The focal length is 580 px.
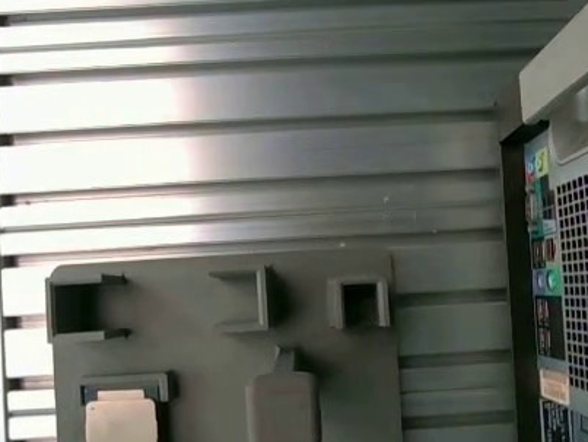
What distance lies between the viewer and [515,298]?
0.355 meters

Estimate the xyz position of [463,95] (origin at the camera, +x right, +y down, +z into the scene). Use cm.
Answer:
(11.2, -8.2, 38.8)

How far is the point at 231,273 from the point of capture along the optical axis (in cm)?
33.8

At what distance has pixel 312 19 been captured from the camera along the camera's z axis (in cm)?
39.6

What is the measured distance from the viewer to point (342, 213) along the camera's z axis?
38.0 cm

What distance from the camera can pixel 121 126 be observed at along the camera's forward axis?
1.277 ft

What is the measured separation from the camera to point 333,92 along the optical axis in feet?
1.279

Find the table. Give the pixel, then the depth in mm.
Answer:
(254,139), 387 mm

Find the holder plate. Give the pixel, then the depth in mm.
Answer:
(202, 374), 362 mm

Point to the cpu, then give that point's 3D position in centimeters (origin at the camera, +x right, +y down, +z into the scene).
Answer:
(124, 433), at (-10.3, 12.9, 34.3)

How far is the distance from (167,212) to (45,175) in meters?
0.083

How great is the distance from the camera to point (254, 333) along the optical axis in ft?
1.196

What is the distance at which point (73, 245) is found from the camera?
0.380m

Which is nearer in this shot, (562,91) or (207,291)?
(562,91)

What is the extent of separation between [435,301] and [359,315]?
56 mm

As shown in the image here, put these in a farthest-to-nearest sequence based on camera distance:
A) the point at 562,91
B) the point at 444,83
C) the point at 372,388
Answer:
1. the point at 444,83
2. the point at 372,388
3. the point at 562,91

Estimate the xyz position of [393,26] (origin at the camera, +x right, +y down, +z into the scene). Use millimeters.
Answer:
(66, -128, 395)

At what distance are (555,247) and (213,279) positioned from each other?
205 millimetres

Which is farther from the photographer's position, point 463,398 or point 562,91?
point 463,398

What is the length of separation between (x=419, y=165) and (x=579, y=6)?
0.505ft
